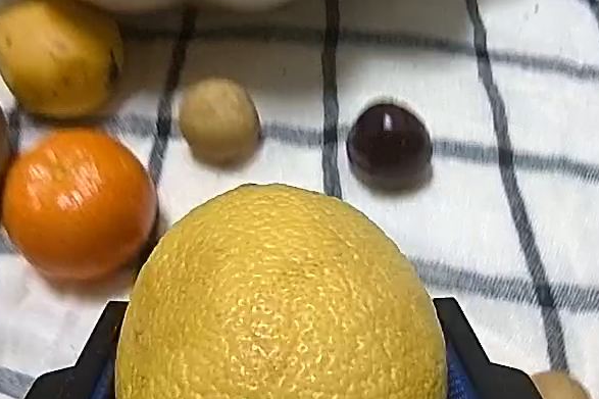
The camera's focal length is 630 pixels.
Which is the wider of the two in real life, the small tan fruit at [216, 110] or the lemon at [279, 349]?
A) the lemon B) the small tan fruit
A
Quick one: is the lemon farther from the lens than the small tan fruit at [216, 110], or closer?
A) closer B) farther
A
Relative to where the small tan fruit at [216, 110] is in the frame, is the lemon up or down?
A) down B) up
A
